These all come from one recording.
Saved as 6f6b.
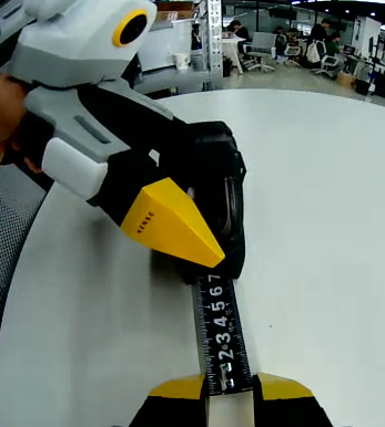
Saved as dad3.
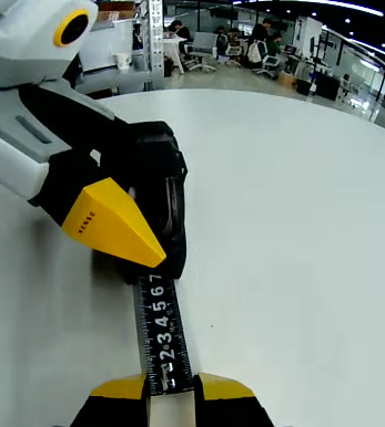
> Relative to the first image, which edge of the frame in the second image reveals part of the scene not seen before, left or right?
right
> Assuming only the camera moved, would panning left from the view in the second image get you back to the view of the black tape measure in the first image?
yes
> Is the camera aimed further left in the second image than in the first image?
no
